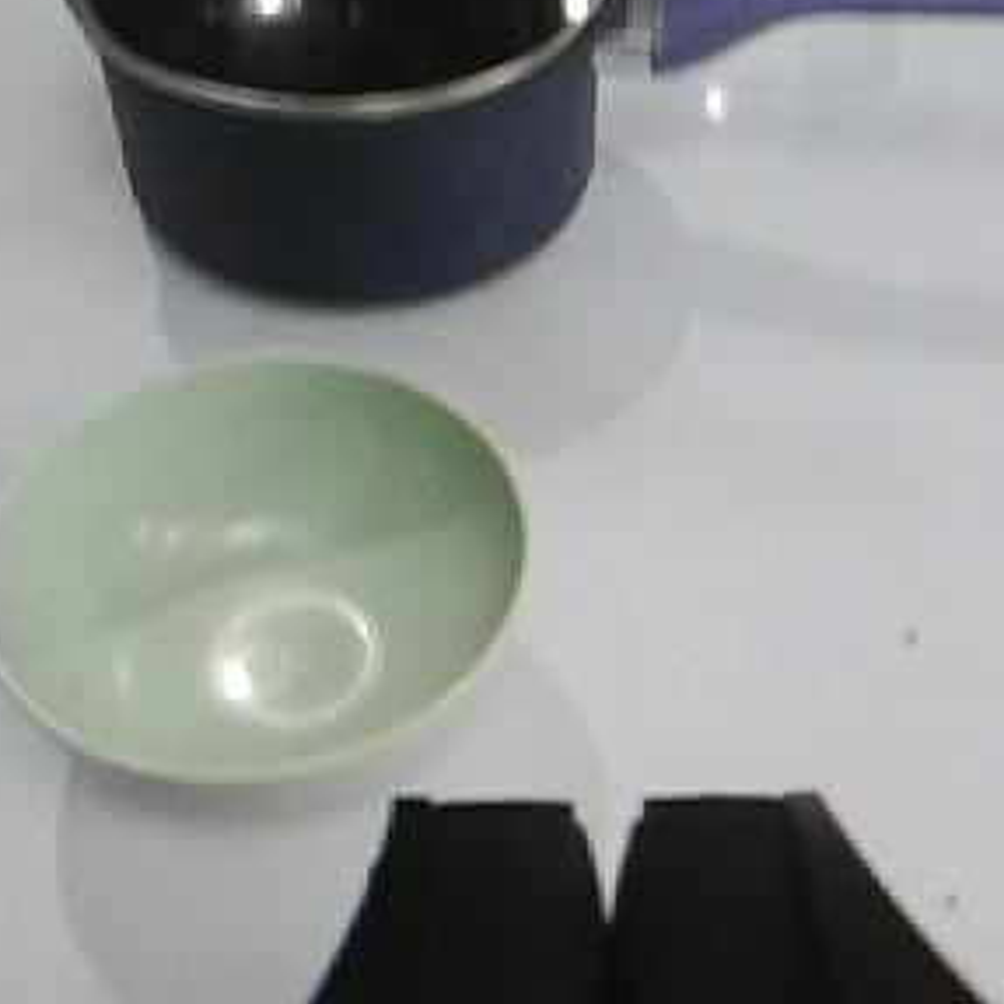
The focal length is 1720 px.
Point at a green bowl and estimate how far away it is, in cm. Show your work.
Pixel: (257, 564)
Edge pixels: (248, 358), (248, 781)
Apparent span = 781 − 358 = 423 px
Physical span ≈ 11.5 cm
Depth = focal length × physical span ÷ apparent span = 1720 × 11.5 ÷ 423 = 46.8 cm
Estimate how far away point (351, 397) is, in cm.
47.9
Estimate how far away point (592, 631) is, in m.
0.489
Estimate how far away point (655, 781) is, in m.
0.457
